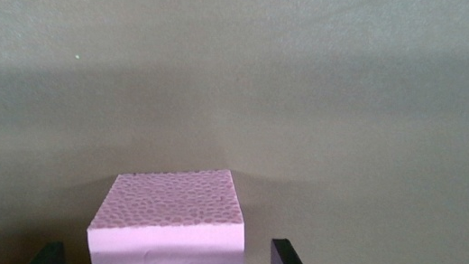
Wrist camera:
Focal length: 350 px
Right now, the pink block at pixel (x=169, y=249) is 4 centimeters from the gripper tips.
